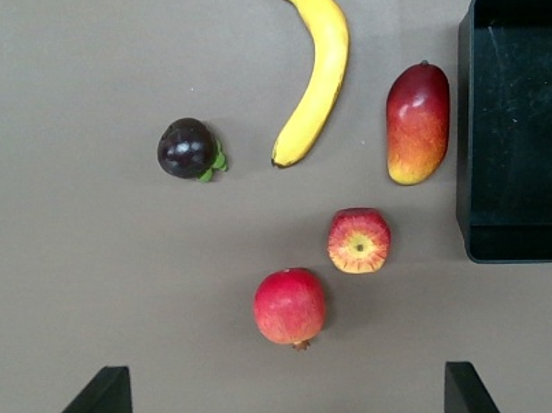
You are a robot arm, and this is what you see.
L/R offset from the fingertips to the fruit group near (419, 104): Right: 10.0 cm.
tool-frame planar fingertip move to the long yellow banana: Right: 0.7 cm and up: 18.8 cm.
the fruit group near (419, 104) vert. offset from the tool axis, wrist cam: Up: 9.9 cm.
